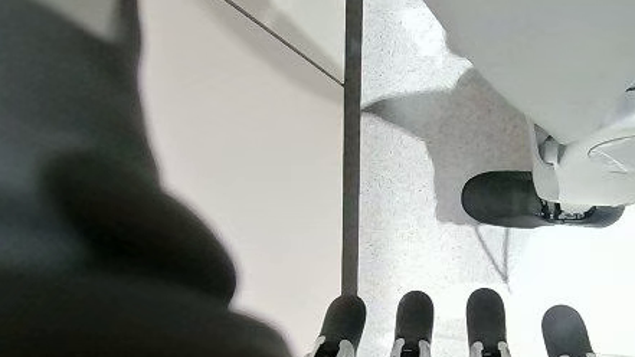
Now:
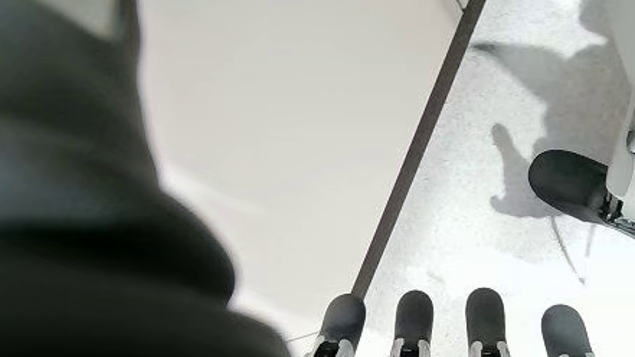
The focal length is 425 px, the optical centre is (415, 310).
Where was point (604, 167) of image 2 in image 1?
[528, 174]
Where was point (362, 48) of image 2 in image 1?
[264, 155]
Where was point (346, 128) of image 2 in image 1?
[277, 232]
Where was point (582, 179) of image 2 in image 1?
[513, 192]
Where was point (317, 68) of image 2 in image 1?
[229, 191]
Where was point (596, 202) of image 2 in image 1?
[535, 207]
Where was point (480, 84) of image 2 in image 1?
[385, 142]
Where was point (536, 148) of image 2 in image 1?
[460, 180]
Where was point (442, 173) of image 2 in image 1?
[382, 233]
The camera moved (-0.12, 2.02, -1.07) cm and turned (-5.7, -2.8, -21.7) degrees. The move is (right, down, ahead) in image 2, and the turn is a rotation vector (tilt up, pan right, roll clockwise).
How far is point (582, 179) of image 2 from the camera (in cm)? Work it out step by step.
Same point in image 1: (513, 192)
Lens distortion: small
Without the rotation = (513, 192) rotated by (5.7, 2.8, 21.7) degrees = (584, 195)
Parallax in y = 195 − 179 = 16 px
Pixels from centre = 195 − 310 = -115 px
Depth = (focal length × move down − pixels from centre × move ahead) / parallax = (425 × 2.02 − (-115) × (-1.07)) / 16 = (858.5 − 123.05) / 16 = 735.45 / 16 = 46.0 cm
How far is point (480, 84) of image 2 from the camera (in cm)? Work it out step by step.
Same point in image 1: (385, 142)
Lens distortion: small
Without the rotation = (385, 142) rotated by (5.7, 2.8, 21.7) degrees = (480, 96)
Parallax in y = 96 − 84 = 12 px
Pixels from centre = 96 − 310 = -214 px
Depth = (focal length × move down − pixels from centre × move ahead) / parallax = (425 × 2.02 − (-214) × (-1.07)) / 12 = (858.5 − 228.98) / 12 = 629.52 / 12 = 52.5 cm
